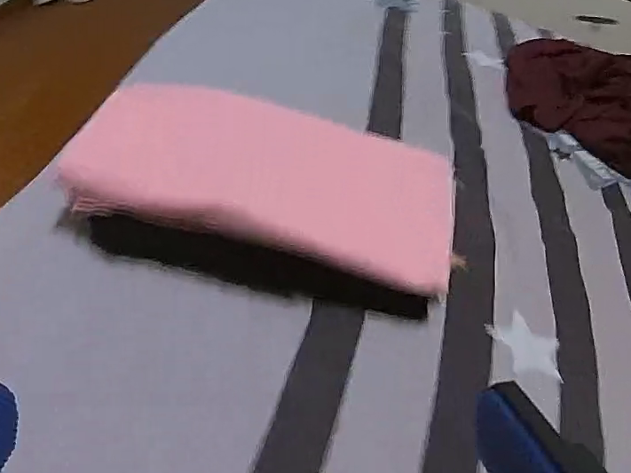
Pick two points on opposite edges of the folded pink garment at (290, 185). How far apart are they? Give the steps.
True size ≈ 30.6 cm
Endpoints: (77, 134), (454, 225)
Size in pixels = √((454 − 77)² + (225 − 134)²) = 388 px
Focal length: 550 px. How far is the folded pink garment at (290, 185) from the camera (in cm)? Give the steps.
Depth = focal length × true size / size in pixels = 550 × 30.6 / 388 = 43.4 cm
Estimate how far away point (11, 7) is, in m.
1.925
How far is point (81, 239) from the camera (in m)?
0.434
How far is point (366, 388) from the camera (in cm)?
34.4
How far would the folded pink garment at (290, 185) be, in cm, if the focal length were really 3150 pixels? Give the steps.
Depth = focal length × true size / size in pixels = 3150 × 30.6 / 388 = 248.4 cm
